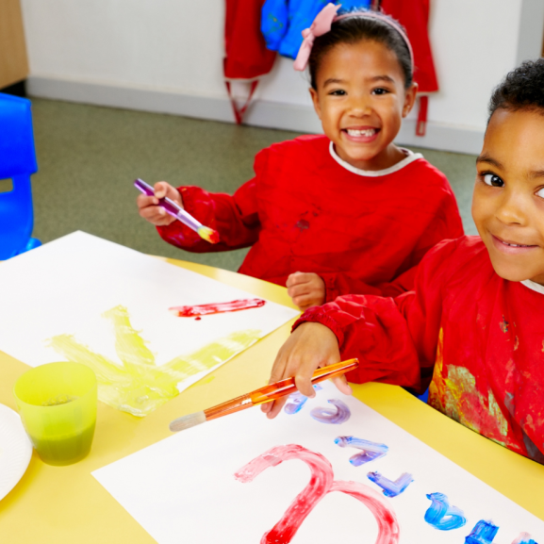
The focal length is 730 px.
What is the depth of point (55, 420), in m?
0.698
